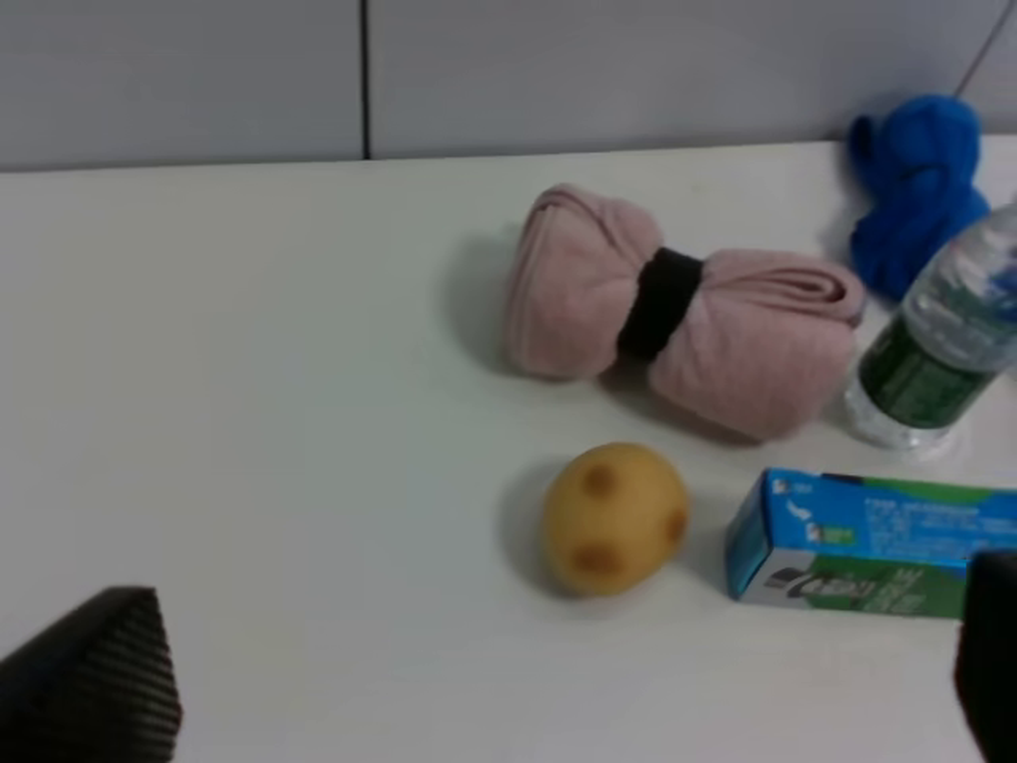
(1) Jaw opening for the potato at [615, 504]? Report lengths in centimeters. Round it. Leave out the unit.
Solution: 7
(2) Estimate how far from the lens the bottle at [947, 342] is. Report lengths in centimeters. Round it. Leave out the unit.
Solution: 45
